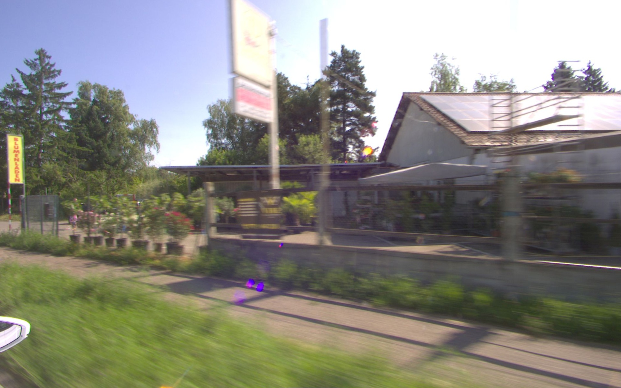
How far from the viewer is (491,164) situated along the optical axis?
13510mm

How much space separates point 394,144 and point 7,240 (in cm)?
2367

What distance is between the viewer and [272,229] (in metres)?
6.59

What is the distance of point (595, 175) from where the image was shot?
888cm

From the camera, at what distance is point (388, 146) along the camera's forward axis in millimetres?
26125

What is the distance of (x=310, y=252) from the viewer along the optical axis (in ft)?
20.2

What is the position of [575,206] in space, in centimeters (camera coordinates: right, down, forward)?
(725, 18, 870)

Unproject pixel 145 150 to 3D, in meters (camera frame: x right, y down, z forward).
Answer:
(-26.64, -7.65, 50.99)

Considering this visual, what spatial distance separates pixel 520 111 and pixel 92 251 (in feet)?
35.0

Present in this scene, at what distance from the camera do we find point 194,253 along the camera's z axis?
813 centimetres

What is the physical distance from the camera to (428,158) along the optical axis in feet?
63.3

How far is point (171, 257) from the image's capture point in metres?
7.74

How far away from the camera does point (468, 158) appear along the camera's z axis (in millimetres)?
15175

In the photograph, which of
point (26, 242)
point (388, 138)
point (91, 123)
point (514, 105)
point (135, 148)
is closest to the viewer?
point (514, 105)

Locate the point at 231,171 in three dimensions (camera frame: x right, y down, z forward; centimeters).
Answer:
(-519, -175, 2065)

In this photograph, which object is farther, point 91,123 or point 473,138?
point 91,123

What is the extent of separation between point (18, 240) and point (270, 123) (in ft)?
37.5

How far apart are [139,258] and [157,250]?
133 centimetres

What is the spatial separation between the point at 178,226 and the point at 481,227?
33.2 feet

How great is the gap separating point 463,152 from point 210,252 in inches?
516

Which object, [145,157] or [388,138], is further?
[145,157]

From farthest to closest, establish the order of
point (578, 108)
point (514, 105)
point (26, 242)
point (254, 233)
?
1. point (26, 242)
2. point (578, 108)
3. point (254, 233)
4. point (514, 105)

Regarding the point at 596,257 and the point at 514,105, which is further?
the point at 596,257
